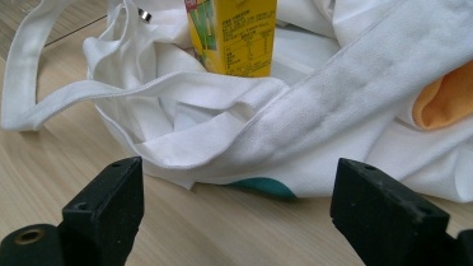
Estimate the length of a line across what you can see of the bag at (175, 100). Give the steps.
True size ≈ 29.7 cm
Edges: (3, 100), (416, 100)
Size in the image = 416 - 3 = 413 px
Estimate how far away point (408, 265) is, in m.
0.067
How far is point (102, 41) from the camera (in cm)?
20.0
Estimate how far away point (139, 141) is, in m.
0.189
